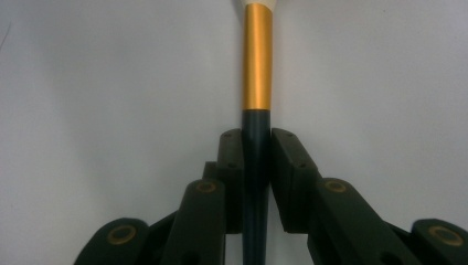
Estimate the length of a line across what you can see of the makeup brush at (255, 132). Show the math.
Actual size ≈ 1.0 cm
Endpoints: (242, 132), (269, 132)
Size in the image = 269 − 242 = 27 px
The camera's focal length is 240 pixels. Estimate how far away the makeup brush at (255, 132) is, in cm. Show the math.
Depth = focal length × actual size / size in the image = 240 × 1.0 / 27 = 8.9 cm
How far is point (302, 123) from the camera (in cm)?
11.3
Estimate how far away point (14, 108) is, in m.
0.118
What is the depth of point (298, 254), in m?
0.108
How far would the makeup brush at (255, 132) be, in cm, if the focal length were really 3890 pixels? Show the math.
Depth = focal length × actual size / size in the image = 3890 × 1.0 / 27 = 144.1 cm
